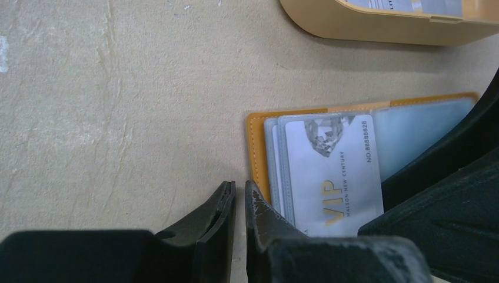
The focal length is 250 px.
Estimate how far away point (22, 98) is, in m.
0.12
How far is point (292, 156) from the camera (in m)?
0.15
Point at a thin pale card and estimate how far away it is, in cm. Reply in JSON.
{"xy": [331, 141], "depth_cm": 14.9}
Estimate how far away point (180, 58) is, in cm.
14.6
